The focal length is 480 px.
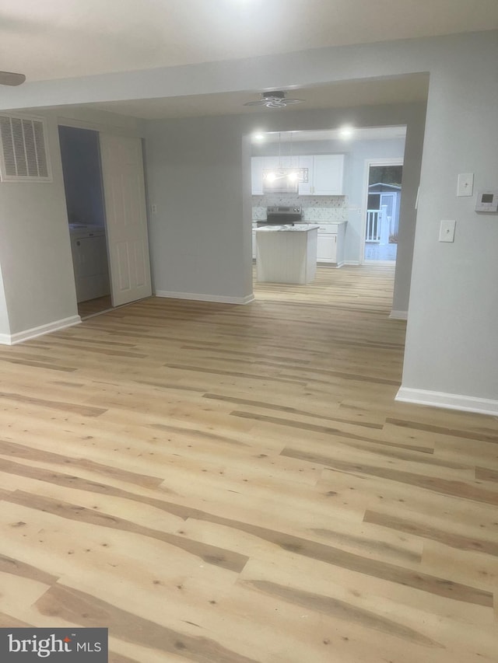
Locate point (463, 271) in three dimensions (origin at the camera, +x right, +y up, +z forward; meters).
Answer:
(1.35, 0.38, 3.04)

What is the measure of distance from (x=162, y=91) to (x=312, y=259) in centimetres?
477

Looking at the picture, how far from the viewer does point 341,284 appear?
7.87 metres

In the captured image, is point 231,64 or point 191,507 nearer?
point 191,507

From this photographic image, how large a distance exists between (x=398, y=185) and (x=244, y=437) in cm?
1067

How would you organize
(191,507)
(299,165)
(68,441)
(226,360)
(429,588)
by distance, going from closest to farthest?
(429,588), (191,507), (68,441), (226,360), (299,165)

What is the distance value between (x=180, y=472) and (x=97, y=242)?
16.3ft

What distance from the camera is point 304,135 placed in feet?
28.9

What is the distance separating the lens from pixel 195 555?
6.41 feet

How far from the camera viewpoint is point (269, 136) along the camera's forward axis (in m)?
8.66

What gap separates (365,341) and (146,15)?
332cm

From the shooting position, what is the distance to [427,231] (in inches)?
121

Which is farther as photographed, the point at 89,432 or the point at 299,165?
the point at 299,165

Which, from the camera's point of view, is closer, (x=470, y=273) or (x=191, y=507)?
(x=191, y=507)

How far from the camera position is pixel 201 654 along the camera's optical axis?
1.53 meters

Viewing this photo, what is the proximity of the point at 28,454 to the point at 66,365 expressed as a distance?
146cm

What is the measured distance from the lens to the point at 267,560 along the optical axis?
6.33 feet

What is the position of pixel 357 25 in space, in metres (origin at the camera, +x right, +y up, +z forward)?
(0.58, 1.65, 2.61)

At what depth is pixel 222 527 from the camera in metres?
2.12

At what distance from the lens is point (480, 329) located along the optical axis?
308cm

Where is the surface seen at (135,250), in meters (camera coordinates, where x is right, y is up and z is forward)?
(-1.50, 1.07, 6.42)

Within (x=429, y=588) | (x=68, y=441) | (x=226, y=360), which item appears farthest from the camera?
(x=226, y=360)

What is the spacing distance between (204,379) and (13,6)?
8.39 ft
